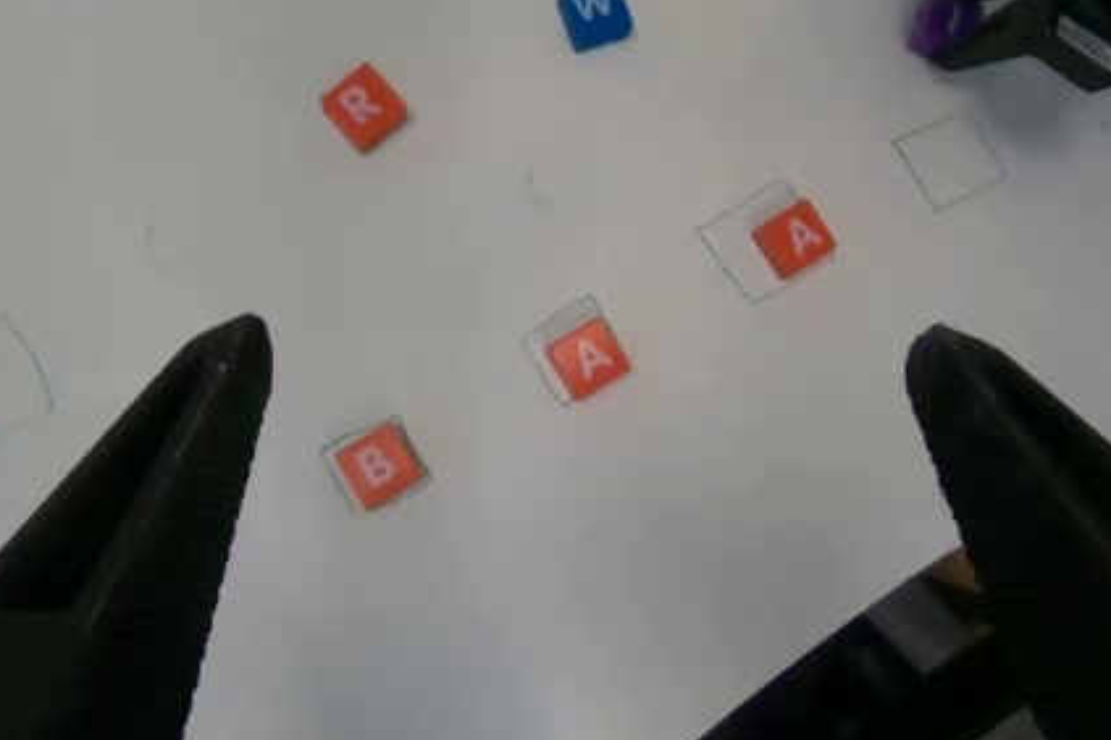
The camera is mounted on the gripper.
(1) I need the width of the block near x=366, y=108.
[A] 5.6 cm
[B] 3.3 cm
[C] 1.9 cm
[D] 1.1 cm
Solution: [B]
